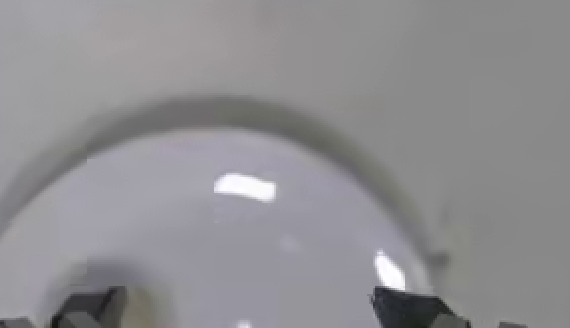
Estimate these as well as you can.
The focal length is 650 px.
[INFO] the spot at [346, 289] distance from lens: 43.9 cm
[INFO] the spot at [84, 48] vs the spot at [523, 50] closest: the spot at [84, 48]
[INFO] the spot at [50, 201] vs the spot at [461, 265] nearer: the spot at [50, 201]
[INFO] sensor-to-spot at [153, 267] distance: 41.2 cm
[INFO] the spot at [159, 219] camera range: 41.1 cm
